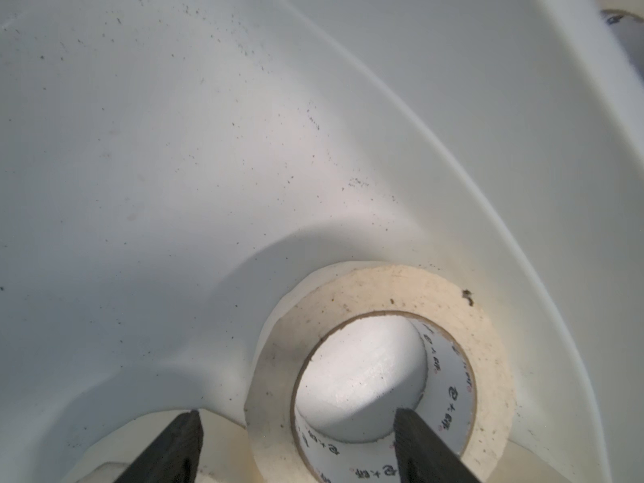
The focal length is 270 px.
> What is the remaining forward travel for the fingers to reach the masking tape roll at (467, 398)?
2.0 cm.
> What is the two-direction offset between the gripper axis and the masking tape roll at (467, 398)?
Right 7.6 cm, then down 2.3 cm.
